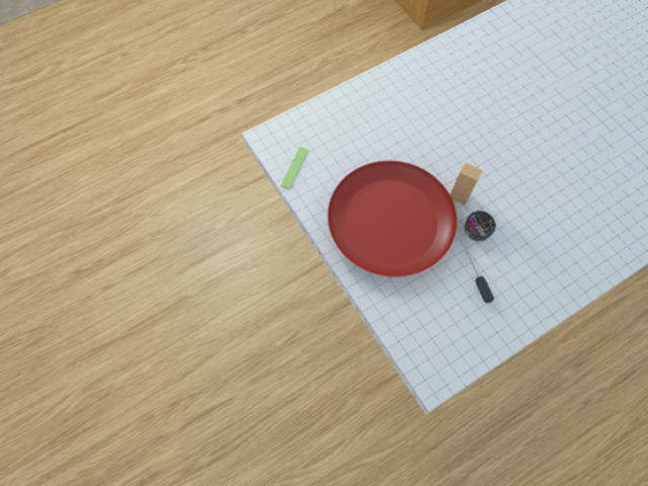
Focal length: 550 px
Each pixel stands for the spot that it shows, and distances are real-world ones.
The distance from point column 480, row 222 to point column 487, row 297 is 16 cm.
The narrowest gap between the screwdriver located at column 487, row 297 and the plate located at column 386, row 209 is 3 cm.
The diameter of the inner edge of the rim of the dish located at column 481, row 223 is 5 cm.
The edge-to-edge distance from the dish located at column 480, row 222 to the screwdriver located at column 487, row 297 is 3 cm.
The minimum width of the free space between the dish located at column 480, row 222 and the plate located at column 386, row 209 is 2 cm.
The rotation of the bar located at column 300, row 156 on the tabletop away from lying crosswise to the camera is 68 degrees.
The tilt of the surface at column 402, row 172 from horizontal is 33 degrees.
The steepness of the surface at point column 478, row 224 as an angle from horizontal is 0 degrees.
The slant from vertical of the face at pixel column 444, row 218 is 60 degrees.
